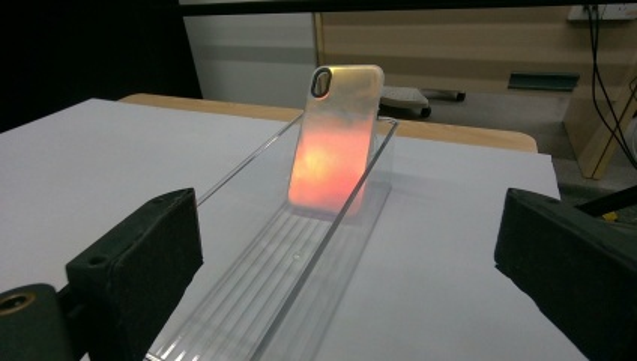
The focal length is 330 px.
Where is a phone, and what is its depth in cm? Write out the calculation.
Location: (335, 145)
Edge pixels: (321, 211), (350, 65)
Apparent span = √((350 - 321)² + (211 - 65)²) = 149 px
Real span ≈ 14.3 cm
Distance = focal length × real span / apparent span = 330 × 14.3 / 149 = 31.7 cm
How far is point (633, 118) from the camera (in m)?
1.099
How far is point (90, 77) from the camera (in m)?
1.226
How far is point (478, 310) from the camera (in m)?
0.213
